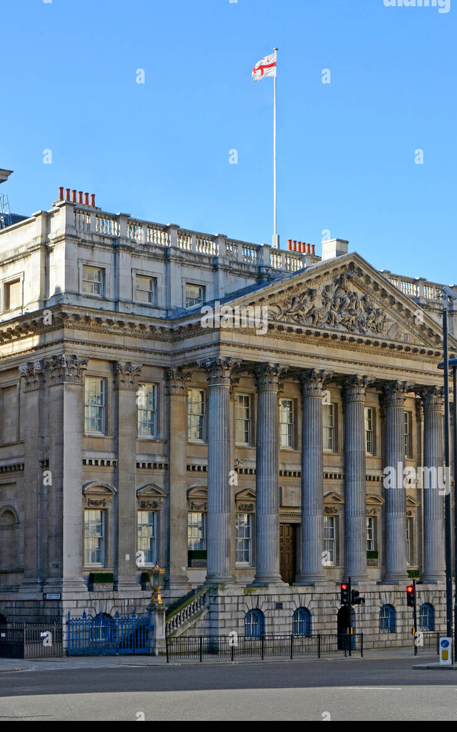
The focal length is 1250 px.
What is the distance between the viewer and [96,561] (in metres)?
51.6

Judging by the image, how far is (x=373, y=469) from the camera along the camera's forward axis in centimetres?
6168

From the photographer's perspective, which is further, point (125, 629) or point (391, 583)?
point (391, 583)

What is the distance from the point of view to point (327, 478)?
59.3 meters

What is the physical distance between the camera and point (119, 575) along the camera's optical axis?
5141 centimetres

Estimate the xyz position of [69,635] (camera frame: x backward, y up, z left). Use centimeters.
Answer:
(-4797, -1036, 609)

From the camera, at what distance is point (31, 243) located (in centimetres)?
5328

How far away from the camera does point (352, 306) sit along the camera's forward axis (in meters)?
57.3

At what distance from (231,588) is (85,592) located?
600 centimetres

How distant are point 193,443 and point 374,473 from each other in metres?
11.0

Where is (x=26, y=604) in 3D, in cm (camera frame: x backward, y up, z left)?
(-5088, -971, 820)

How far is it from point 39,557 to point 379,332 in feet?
62.6

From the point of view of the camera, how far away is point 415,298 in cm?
6447

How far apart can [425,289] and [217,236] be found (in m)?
14.1

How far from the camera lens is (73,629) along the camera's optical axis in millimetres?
48441

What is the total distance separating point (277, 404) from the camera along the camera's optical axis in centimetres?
5512

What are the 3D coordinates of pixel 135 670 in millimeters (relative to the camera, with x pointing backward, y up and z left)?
(-38977, -9498, 2903)

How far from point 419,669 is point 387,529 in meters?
20.5

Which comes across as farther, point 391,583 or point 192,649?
point 391,583
